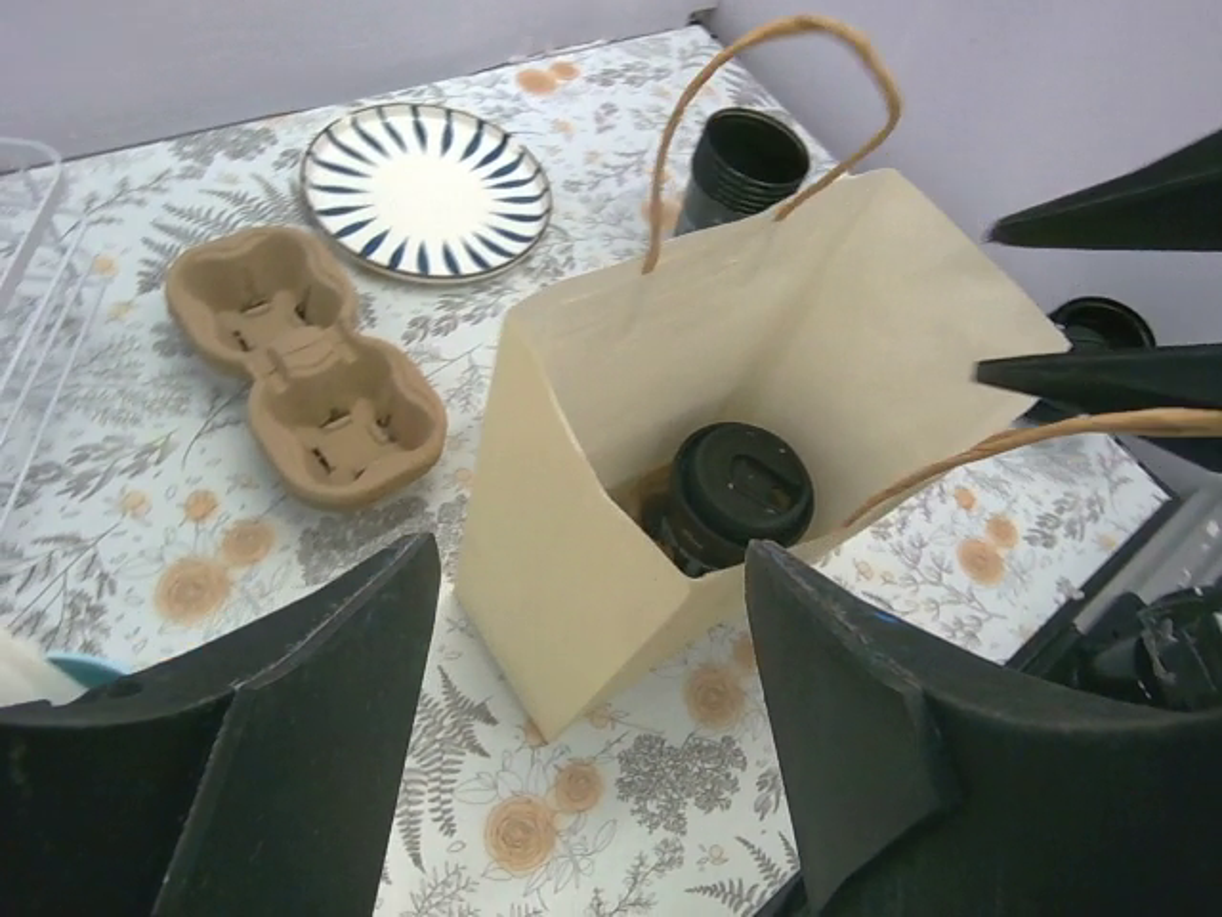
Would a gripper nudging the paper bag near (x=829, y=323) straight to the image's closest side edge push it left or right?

right

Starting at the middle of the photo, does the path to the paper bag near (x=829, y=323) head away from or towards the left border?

away from

